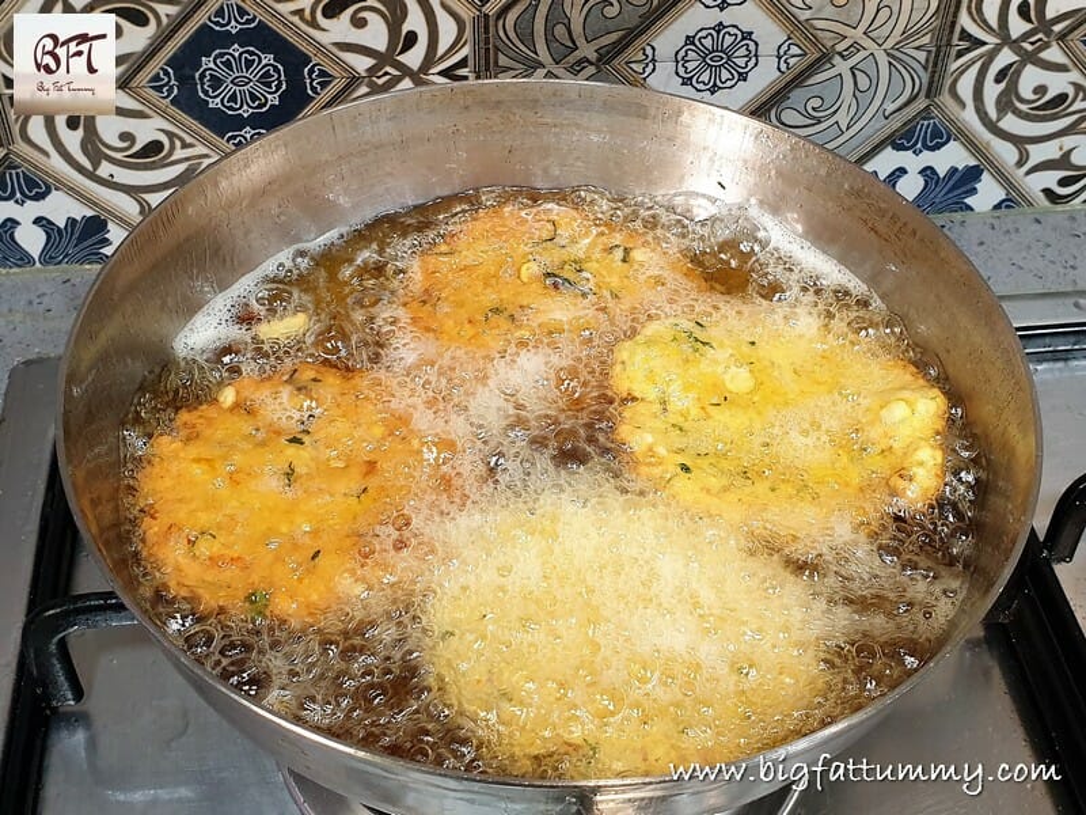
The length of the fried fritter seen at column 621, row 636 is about 10.2 cm.
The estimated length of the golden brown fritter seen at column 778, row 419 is 9.4 cm.
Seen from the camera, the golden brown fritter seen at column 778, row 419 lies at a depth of 44.7 cm.
